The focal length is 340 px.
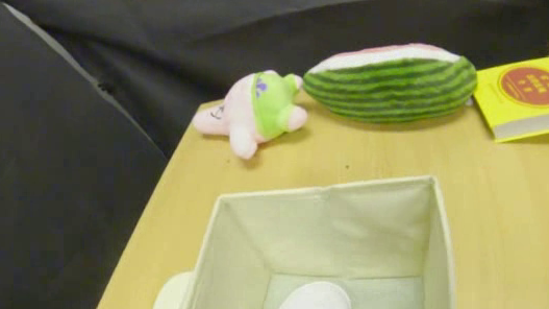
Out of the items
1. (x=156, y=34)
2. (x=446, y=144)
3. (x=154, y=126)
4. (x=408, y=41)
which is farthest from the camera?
(x=154, y=126)

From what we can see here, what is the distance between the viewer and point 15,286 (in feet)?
2.360

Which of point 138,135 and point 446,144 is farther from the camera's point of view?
point 138,135

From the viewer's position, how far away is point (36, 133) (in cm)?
80.2

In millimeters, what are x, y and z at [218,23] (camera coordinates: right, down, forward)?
(-114, -391, 812)

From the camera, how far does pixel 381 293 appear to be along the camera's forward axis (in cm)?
35.2

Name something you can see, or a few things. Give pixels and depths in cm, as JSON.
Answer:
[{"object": "open beige fabric storage box", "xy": [233, 284], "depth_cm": 30.1}]

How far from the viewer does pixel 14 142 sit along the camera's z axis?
29.50 inches

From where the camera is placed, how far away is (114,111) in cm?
99.4

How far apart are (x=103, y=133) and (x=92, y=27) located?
1.278 ft

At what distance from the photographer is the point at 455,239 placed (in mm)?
380

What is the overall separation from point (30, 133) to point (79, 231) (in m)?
0.383

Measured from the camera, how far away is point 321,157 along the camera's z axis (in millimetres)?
585

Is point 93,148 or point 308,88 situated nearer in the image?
point 308,88

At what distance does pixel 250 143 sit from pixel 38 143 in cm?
62.8

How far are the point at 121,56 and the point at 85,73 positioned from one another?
13.9 centimetres

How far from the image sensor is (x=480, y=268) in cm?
33.5

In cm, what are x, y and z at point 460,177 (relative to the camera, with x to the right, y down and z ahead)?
(27.5, 1.5, 45.2)
